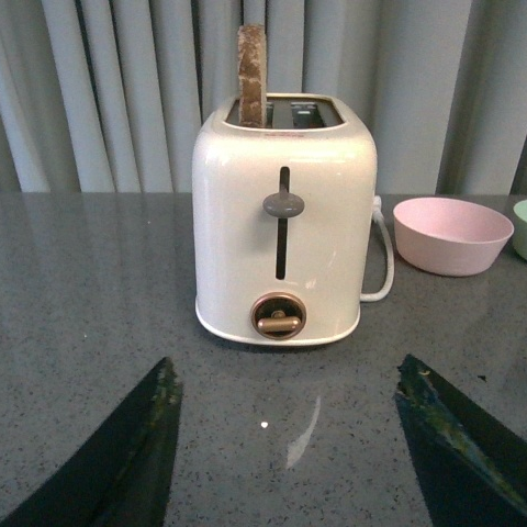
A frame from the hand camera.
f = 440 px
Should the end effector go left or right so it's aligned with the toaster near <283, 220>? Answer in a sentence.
I'm going with right.

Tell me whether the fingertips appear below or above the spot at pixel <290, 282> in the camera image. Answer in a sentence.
The fingertips appear below the spot at pixel <290, 282> in the camera image.

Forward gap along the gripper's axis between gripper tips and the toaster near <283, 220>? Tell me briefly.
17.5 cm along the approach axis.

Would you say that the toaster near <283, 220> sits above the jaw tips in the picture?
Yes.

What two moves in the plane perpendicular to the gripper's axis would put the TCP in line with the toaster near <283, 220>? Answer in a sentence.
It's 1.9 cm to the right and 4.1 cm down in the gripper's frame.

